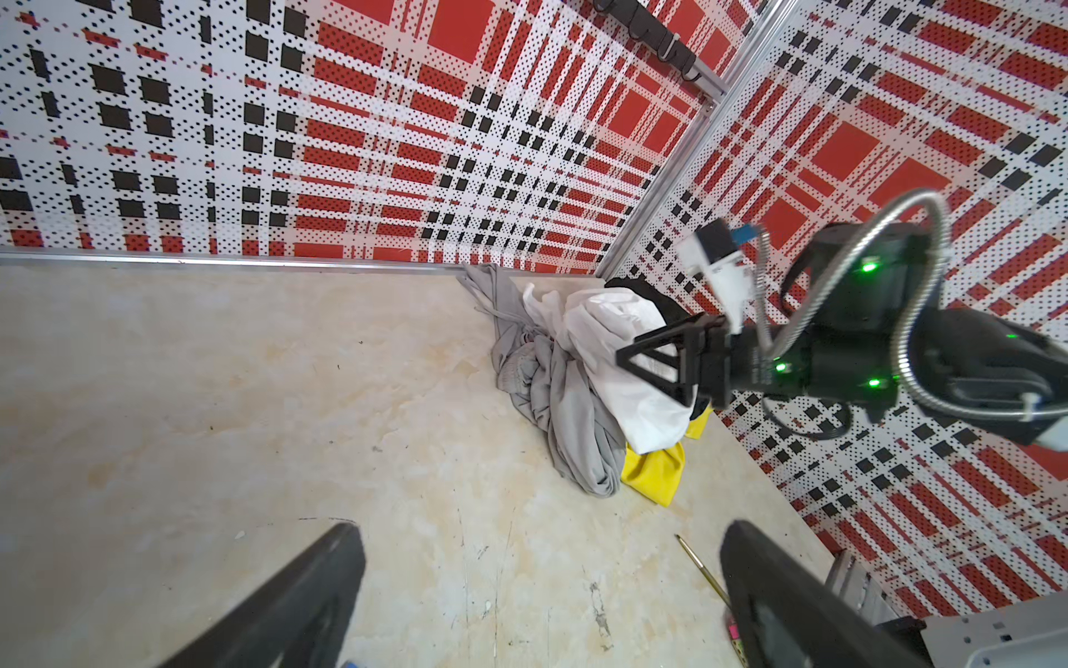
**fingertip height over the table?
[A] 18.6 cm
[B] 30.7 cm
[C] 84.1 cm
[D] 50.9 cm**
[B] 30.7 cm

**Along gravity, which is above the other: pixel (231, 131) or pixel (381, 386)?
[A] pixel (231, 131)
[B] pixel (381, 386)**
[A] pixel (231, 131)

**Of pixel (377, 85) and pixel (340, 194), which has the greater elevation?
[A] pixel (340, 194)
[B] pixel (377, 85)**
[B] pixel (377, 85)

